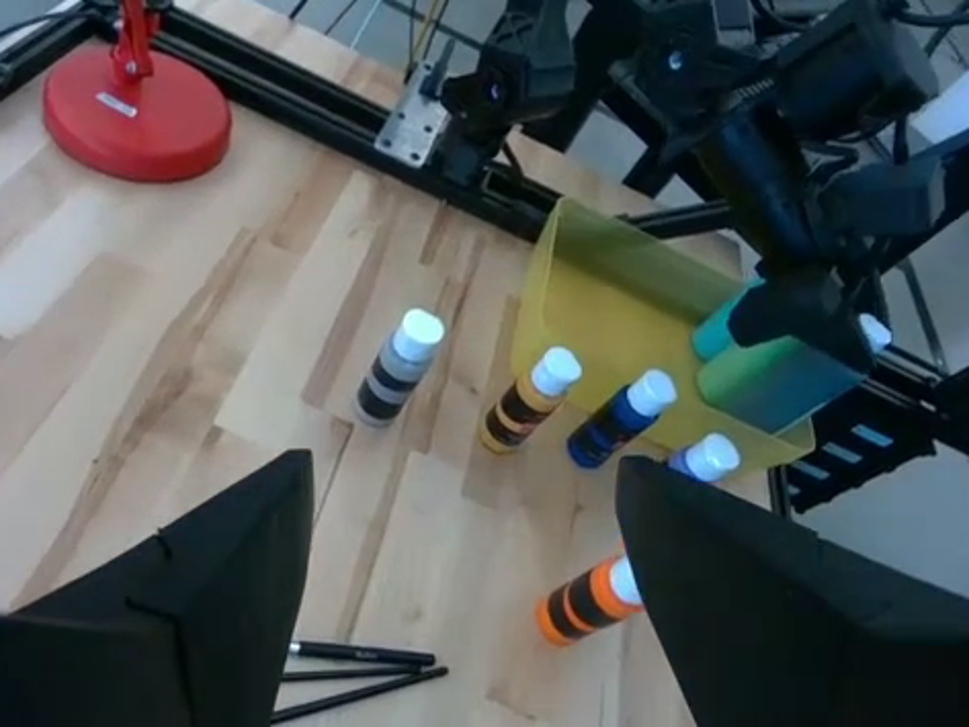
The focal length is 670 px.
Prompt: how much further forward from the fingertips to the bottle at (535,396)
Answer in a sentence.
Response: Along the gripper's pointing direction, the bottle at (535,396) lies ahead of the fingertips by 0.318 meters.

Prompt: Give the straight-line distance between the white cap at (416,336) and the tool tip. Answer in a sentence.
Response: Measured from the fingertips, the white cap at (416,336) is 0.298 meters away.

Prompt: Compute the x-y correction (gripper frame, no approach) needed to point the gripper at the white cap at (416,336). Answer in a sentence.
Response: The alignment correction needed for the white cap at (416,336) in gripper coordinates is 0.005 meters to the left and 0.067 meters down.

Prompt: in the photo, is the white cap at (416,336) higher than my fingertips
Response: Yes.

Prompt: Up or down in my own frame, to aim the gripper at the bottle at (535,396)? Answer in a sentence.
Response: To aim directly at the bottle at (535,396), the end effector must shift, in its own frame, down.

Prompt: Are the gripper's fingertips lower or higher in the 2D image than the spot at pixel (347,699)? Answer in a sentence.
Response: In the 2D image, the gripper's fingertips appear higher than the spot at pixel (347,699).

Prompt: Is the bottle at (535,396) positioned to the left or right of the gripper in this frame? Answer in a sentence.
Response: The lateral correction needed for the bottle at (535,396) is to the right.

